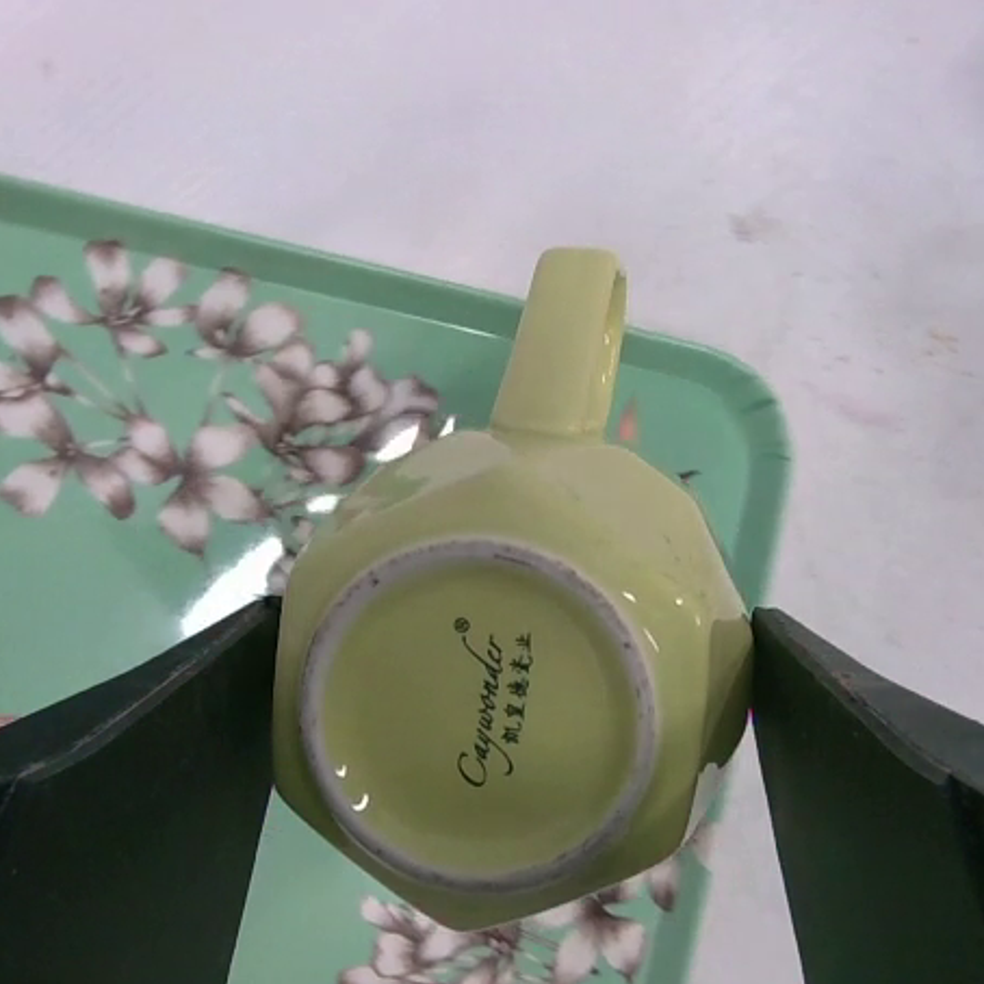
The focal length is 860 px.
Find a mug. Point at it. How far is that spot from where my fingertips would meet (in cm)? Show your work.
Where the fingertips would meet: at (517, 626), depth ≈ 14.9 cm
Mug: at (514, 653), depth ≈ 11.3 cm
Forward = object depth - fingertip depth = 11.3 - 14.9 = -3.6 cm
Right of the fingertips ≈ 0.1 cm
Down from the fingertips ≈ 0.0 cm
Total distance = sqrt(forward^2 + right^2 + down^2) = sqrt((-3.6)^2 + 0.1^2 + 0.0^2) = 3.6 cm
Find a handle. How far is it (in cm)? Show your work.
Pixel: (562, 371)
Edge pixels: (517, 333), (619, 353)
Size in the image = sqrt((619 - 517)^2 + (353 - 333)^2) = 104 px
Physical size ≈ 1.9 cm
Depth = focal length * physical size / size in the image = 860 * 1.9 / 104 = 15.7 cm
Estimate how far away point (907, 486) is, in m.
0.365
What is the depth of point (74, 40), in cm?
29.2
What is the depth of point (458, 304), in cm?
31.5
